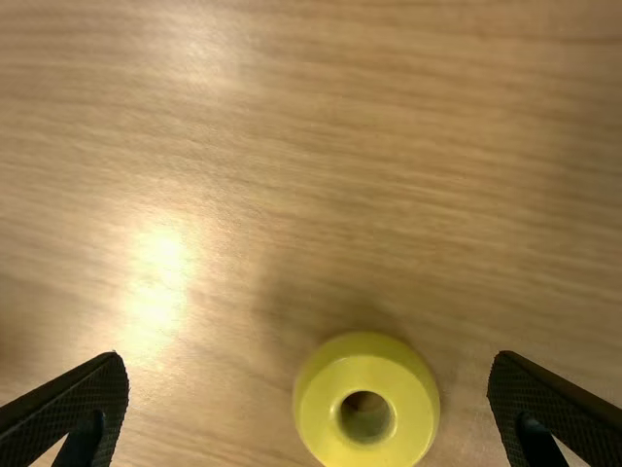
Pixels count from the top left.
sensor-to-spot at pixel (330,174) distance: 13.5 centimeters.
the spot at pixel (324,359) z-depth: 12.6 centimeters.
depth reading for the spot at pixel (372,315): 13.8 centimeters.
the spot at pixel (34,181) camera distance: 14.8 centimeters.
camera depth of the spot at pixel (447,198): 13.2 centimeters.
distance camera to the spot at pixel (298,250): 13.9 centimeters.
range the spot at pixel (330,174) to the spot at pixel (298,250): 3.0 centimeters.
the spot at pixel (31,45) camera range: 14.3 centimeters.
